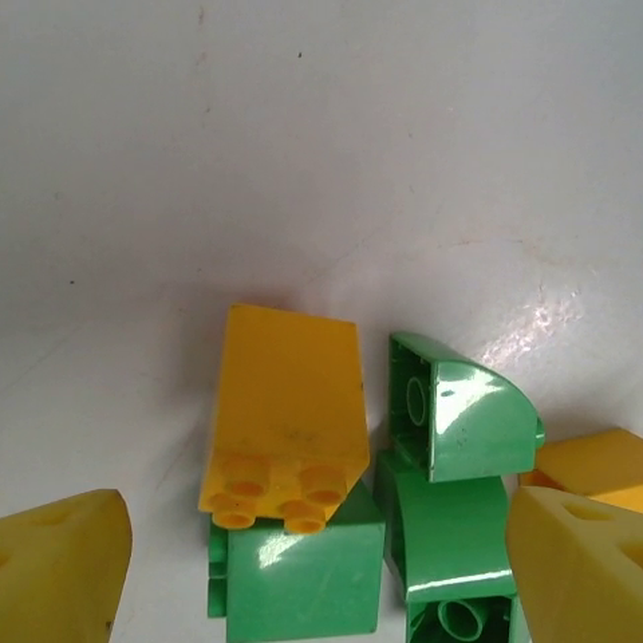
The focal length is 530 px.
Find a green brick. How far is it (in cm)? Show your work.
Pixel: (302, 583)
Edges: (210, 570), (382, 557)
Size in pixels = √((382 - 210)² + (570 - 557)²) = 172 px
True size ≈ 4.3 cm
Depth = focal length · true size / size in pixels = 530 · 4.3 / 172 = 13.2 cm
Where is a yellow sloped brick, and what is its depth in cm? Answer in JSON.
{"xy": [286, 415], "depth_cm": 11.0}
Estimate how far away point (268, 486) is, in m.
0.11
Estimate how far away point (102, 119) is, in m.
0.13
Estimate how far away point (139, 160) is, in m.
0.13
